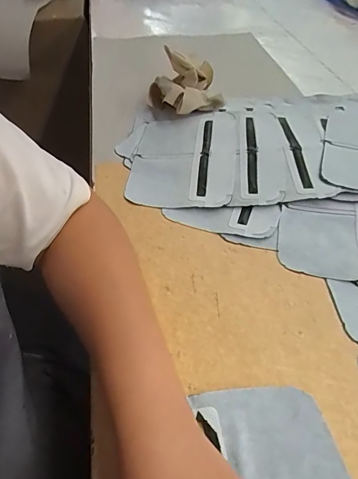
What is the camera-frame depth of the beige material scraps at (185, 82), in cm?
58.1
